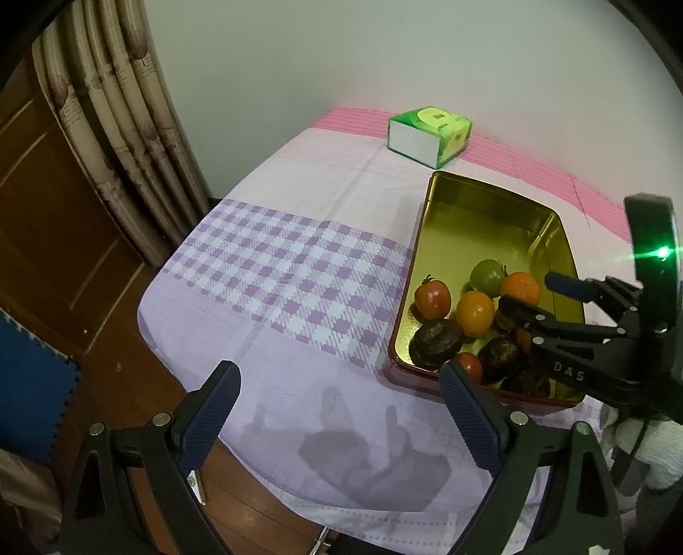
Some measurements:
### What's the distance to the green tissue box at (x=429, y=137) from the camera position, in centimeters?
about 32.1 cm

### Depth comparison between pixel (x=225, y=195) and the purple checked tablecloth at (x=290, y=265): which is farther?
pixel (x=225, y=195)

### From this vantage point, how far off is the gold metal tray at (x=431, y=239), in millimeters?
about 272 mm

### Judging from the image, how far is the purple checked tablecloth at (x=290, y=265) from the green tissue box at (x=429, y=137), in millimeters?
about 274 mm

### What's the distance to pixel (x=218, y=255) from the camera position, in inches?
about 11.2 in

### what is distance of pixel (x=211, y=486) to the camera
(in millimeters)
about 569 mm

